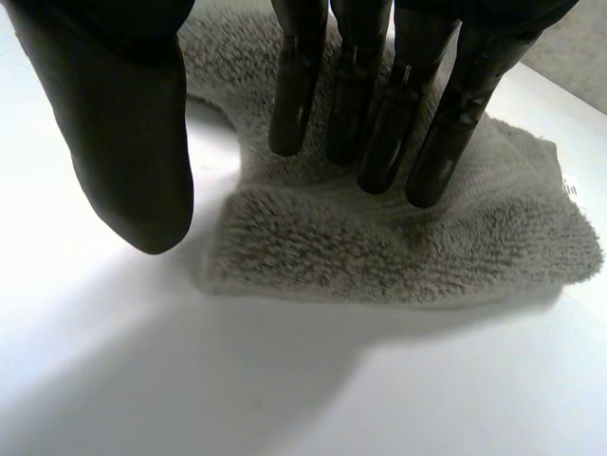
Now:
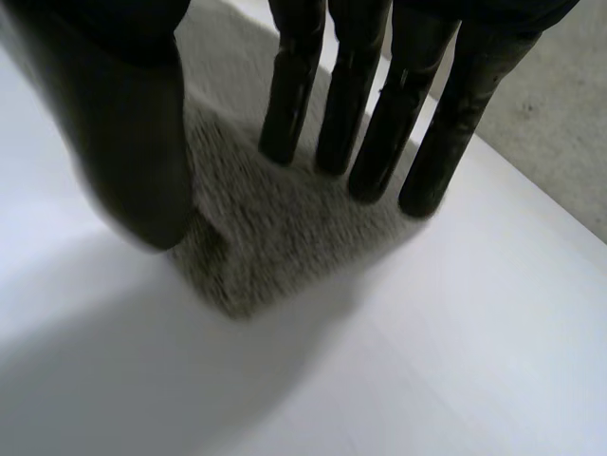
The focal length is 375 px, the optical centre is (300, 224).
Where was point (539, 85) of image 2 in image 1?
out of view
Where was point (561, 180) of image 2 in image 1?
[598, 84]
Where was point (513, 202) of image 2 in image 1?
[547, 110]
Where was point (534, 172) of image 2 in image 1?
[569, 81]
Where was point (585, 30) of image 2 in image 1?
out of view
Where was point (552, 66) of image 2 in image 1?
out of view
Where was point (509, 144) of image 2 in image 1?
[541, 58]
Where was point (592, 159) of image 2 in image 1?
out of view
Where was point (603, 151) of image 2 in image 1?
out of view
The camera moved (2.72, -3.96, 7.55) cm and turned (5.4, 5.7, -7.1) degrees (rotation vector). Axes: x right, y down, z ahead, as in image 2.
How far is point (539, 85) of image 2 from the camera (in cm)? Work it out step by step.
Same point in image 1: out of view, so can't triangulate
Depth ≈ 55.4 cm
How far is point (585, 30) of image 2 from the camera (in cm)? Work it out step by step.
Same point in image 1: out of view, so can't triangulate
Depth ≈ 50.8 cm
